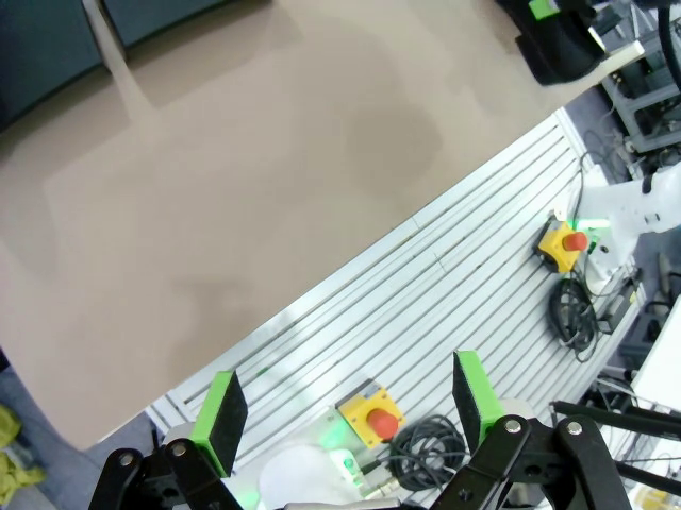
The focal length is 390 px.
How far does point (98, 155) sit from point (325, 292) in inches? 14.9
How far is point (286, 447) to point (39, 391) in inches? 14.7
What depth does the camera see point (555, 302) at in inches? 27.7
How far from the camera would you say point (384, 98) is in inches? 19.1
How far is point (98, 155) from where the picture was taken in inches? 14.7
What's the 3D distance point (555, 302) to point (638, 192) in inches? 11.3
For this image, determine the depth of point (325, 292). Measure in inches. 23.4
